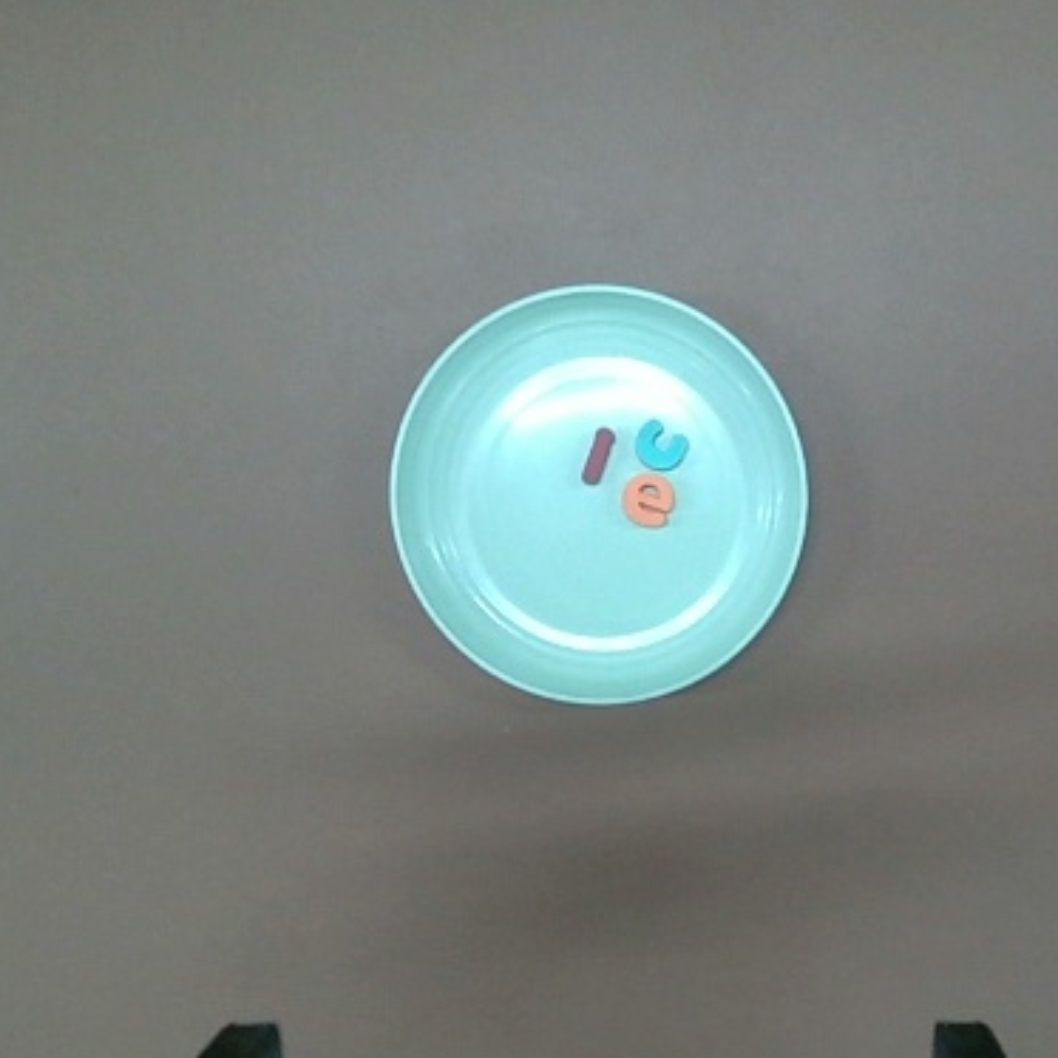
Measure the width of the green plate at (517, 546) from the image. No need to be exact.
Probably around 20 centimetres.
